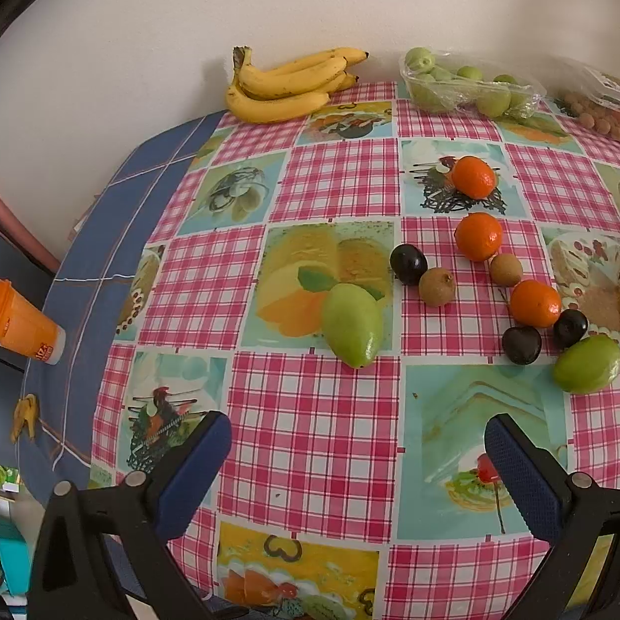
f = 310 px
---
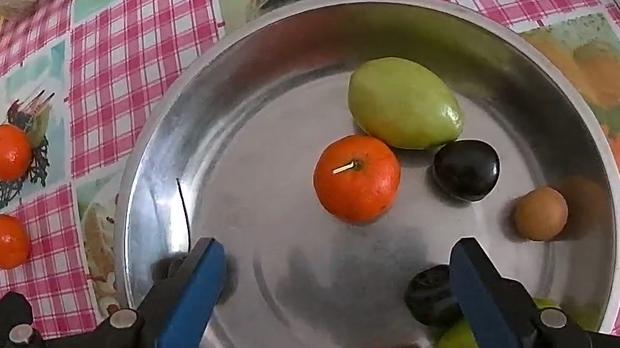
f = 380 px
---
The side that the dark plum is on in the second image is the right.
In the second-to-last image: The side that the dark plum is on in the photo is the right.
